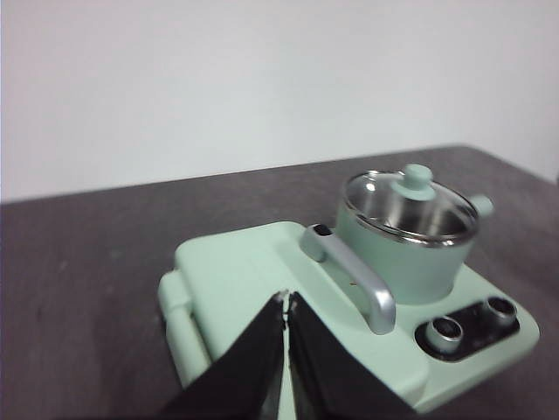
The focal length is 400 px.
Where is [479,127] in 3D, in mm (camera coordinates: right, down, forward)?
(563, -241, 1159)

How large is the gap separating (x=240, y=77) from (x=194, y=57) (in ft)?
0.304

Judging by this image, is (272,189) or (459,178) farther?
(459,178)

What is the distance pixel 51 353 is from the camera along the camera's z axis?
406 millimetres

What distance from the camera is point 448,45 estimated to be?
94.2 centimetres

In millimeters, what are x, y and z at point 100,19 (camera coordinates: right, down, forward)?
(-271, -279, 584)

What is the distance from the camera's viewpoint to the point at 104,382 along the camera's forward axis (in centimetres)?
38.4

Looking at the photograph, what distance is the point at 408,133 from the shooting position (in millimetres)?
1027

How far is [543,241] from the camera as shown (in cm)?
71.3

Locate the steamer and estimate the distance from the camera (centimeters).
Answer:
(410, 248), 40.2 centimeters

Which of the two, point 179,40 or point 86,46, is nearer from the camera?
point 86,46

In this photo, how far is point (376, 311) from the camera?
0.353m

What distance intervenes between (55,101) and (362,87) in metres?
0.595

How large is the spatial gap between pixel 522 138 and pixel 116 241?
1.280 meters

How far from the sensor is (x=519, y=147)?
132.0cm

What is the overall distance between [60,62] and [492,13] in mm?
942

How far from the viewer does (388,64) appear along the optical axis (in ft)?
2.899

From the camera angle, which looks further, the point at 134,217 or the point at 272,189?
the point at 272,189
